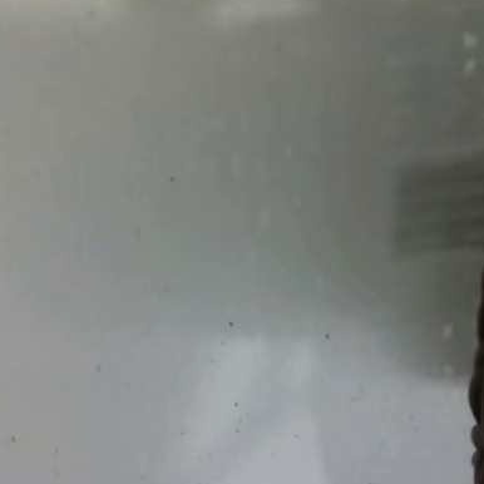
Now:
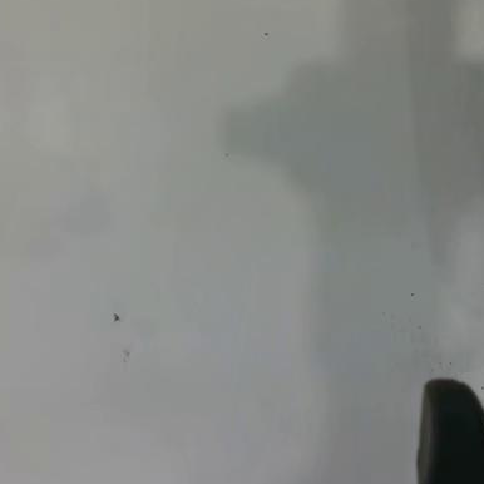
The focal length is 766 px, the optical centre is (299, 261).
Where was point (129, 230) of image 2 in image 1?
out of view
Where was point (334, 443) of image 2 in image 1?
out of view
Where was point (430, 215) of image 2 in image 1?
[43, 377]
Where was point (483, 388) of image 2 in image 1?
out of view
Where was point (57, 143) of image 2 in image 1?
out of view
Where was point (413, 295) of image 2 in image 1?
out of view
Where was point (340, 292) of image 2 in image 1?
out of view
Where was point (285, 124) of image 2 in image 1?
out of view
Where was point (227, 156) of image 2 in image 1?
out of view
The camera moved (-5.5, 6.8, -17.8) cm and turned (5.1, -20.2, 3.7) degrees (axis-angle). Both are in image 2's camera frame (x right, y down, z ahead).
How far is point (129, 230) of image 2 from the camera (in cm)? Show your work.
In image 1: out of view, so can't triangulate
Estimated depth ≈ 38.7 cm
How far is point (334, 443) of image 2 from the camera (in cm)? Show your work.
In image 1: out of view, so can't triangulate
Estimated depth ≈ 41.1 cm
